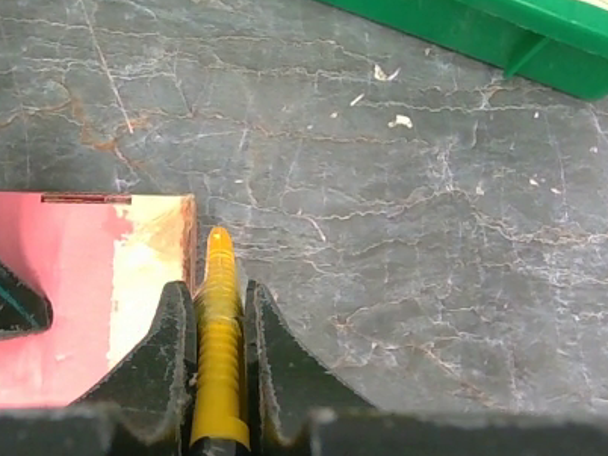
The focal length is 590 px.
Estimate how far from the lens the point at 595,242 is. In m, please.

The depth is 0.278 metres.

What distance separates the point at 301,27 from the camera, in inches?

11.0 inches.

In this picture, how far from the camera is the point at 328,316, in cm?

The point at 328,316 sits about 25.1 centimetres away.

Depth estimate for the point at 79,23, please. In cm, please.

I'd estimate 26.1 centimetres.

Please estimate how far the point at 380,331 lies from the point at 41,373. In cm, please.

They're about 13.6 centimetres apart.

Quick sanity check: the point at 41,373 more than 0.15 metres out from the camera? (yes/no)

Yes.

